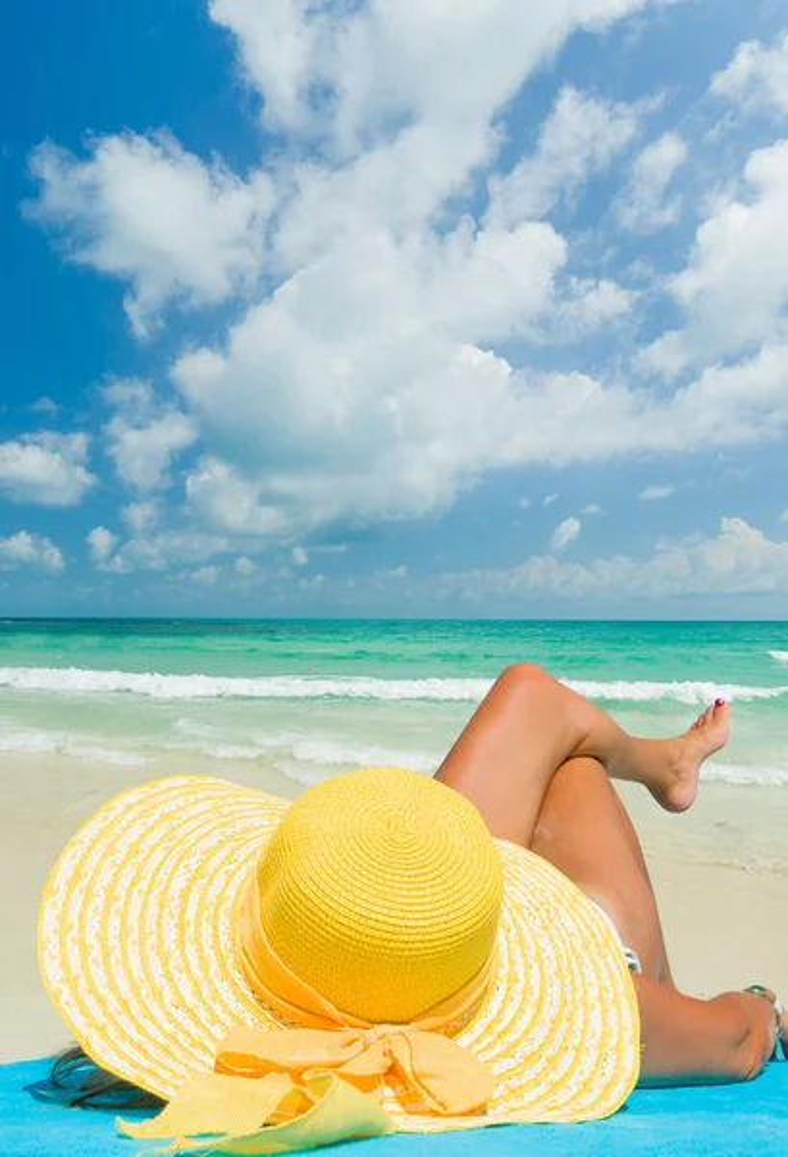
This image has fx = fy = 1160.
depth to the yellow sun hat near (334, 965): 0.837 meters
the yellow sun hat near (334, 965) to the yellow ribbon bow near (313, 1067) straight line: 0.069 meters
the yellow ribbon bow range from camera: 0.813 meters
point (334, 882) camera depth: 0.841 meters
